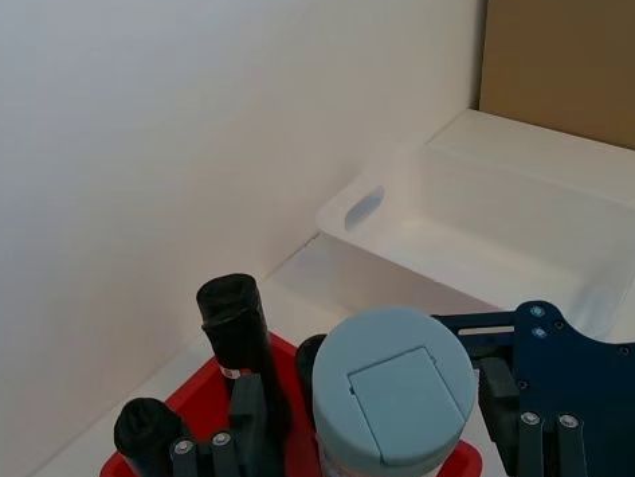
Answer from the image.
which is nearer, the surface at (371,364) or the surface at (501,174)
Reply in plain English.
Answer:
It's the surface at (371,364).
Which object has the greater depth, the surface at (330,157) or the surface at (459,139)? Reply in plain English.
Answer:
The surface at (459,139) is the farther one.
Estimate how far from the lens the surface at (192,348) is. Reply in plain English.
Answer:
60.3 cm.
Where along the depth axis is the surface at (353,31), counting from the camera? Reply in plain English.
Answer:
The camera is 61.5 cm from the surface at (353,31).
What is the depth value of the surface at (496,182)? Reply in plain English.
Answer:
Somewhere near 59.5 cm.
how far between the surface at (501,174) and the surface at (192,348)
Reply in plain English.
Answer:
They're about 39.7 cm apart.
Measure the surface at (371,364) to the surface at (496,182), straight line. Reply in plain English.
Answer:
Approximately 48.0 cm.
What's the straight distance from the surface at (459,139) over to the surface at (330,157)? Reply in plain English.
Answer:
It comes to 27.5 cm.
